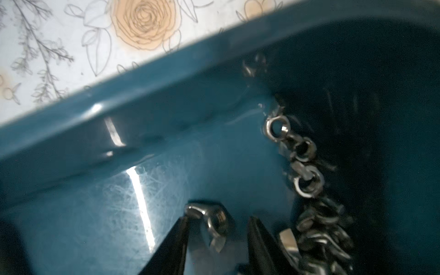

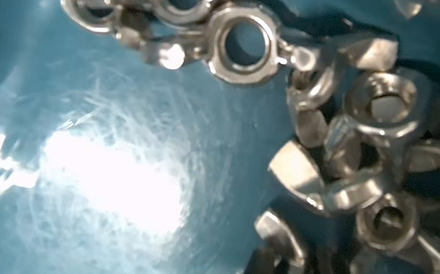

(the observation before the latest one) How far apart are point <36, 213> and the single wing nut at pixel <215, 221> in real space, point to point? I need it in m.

0.105 meters

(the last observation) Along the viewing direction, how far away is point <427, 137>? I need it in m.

0.081 meters

